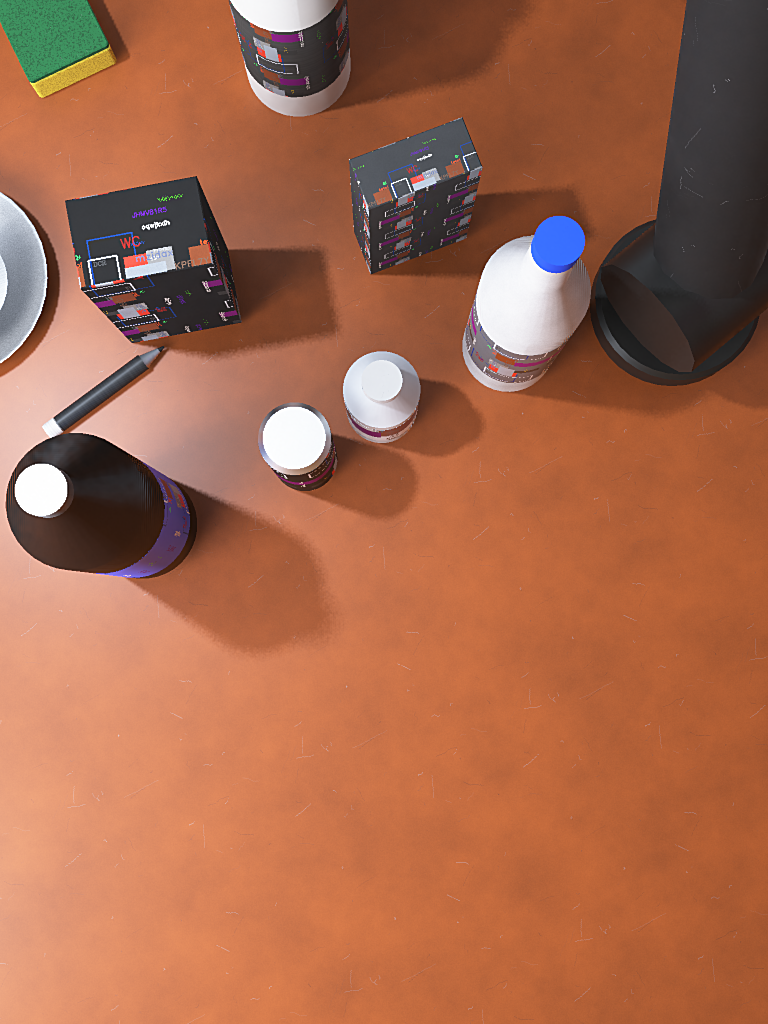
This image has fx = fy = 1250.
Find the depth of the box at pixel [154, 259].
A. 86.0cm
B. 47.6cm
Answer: A
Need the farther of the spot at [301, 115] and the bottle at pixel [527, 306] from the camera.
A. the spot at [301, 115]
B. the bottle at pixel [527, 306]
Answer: A
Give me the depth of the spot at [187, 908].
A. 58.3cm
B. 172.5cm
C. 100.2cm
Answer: C
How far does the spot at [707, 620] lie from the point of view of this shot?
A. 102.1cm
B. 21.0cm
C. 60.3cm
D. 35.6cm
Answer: A
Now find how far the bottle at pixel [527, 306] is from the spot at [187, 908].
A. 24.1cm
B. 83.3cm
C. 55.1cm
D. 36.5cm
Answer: C
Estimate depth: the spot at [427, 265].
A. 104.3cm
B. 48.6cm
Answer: A
